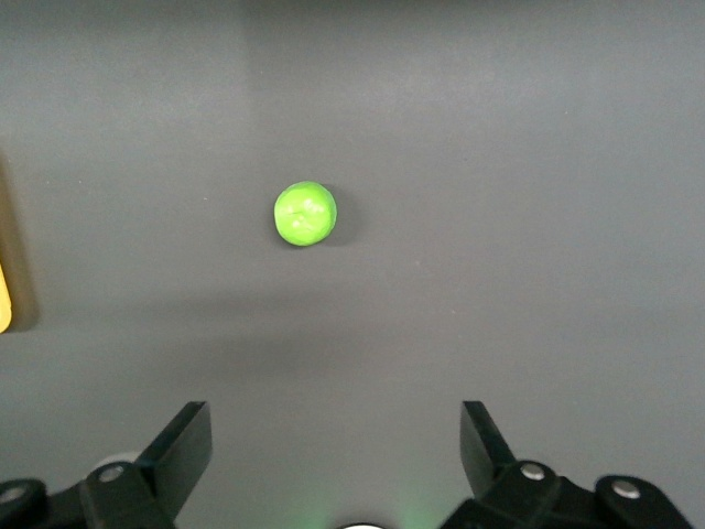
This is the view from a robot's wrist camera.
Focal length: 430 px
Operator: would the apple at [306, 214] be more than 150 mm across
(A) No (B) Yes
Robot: A
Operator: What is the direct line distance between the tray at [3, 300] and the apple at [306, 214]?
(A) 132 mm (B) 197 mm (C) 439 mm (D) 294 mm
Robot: C
